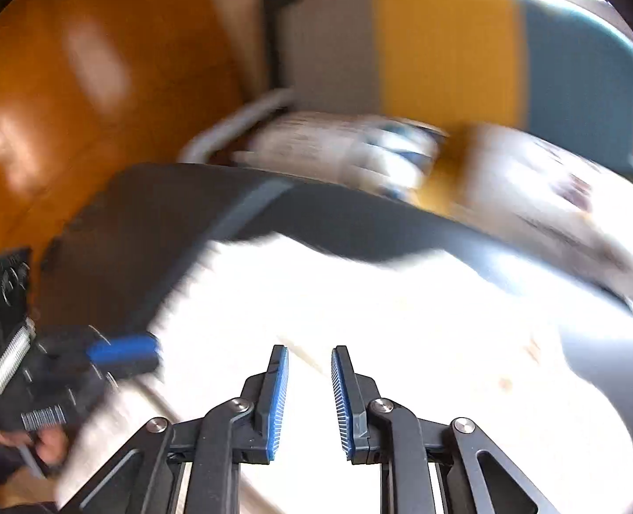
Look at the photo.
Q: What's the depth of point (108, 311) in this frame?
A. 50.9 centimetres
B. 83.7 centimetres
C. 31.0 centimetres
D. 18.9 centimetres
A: C. 31.0 centimetres
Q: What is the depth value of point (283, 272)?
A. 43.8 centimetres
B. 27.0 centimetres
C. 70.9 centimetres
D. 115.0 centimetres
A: B. 27.0 centimetres
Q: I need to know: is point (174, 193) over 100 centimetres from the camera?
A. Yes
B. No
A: B. No
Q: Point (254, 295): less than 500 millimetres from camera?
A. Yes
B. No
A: A. Yes
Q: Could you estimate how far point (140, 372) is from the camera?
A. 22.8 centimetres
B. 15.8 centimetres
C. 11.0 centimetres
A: B. 15.8 centimetres
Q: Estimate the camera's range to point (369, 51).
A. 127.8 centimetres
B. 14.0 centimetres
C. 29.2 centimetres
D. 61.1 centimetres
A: D. 61.1 centimetres
